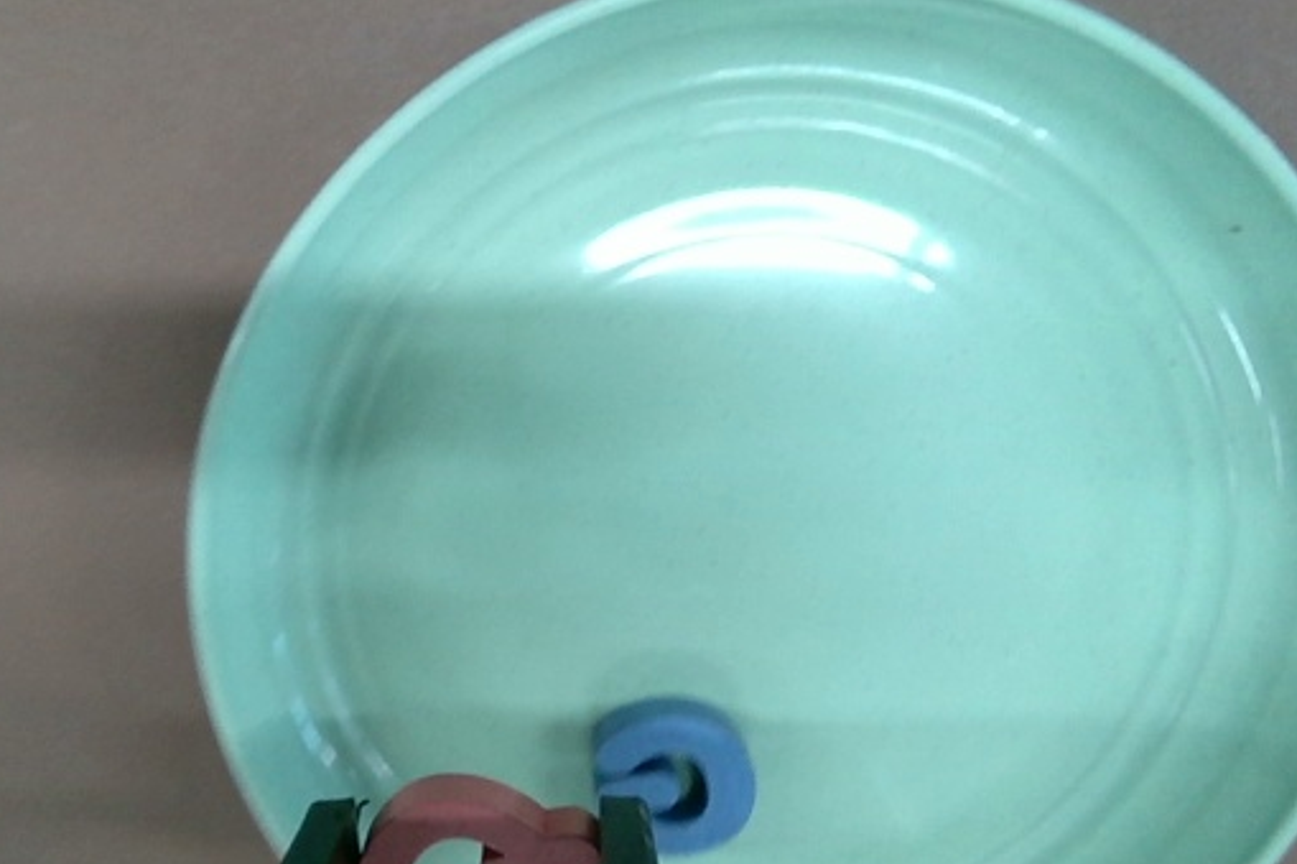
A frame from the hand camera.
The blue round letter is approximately 0.03 m in width.
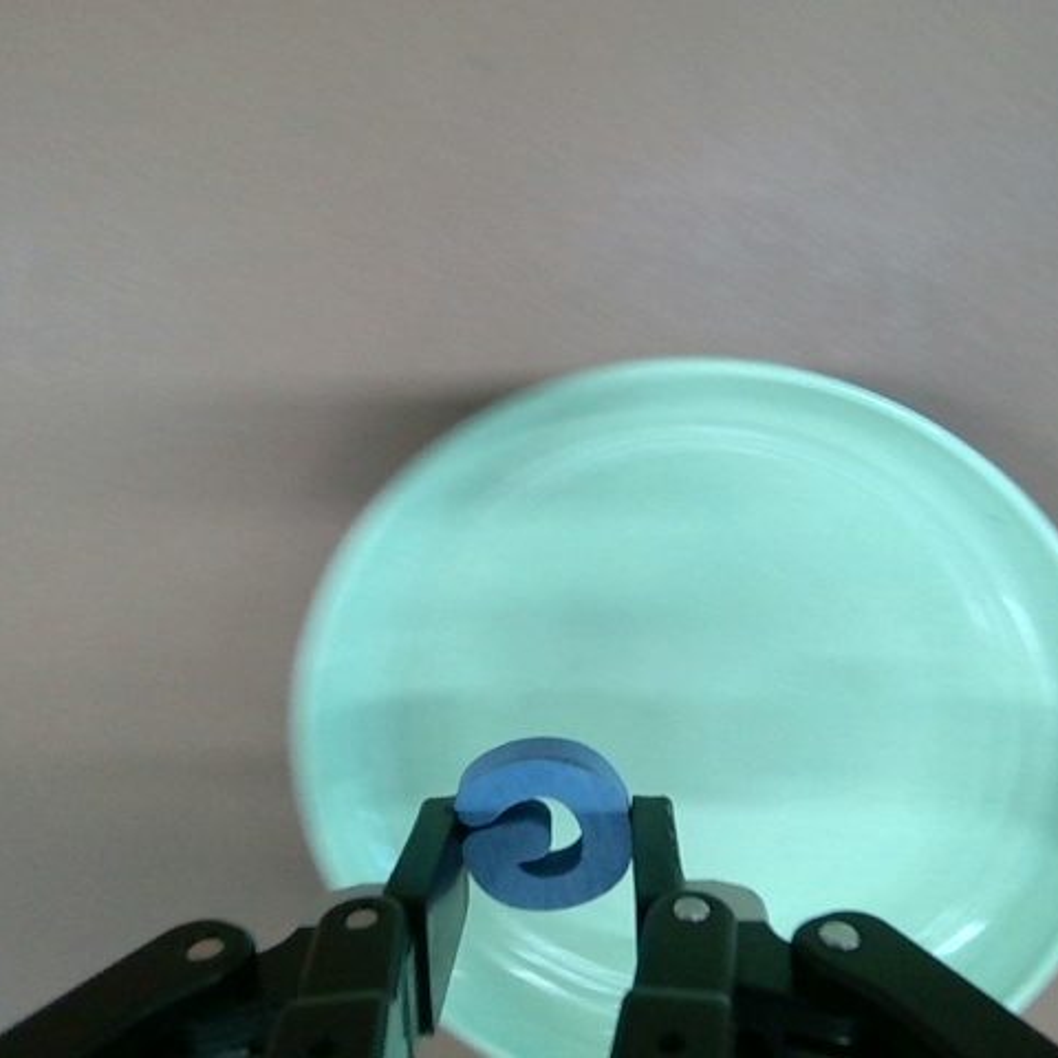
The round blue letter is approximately 0.03 m in width.
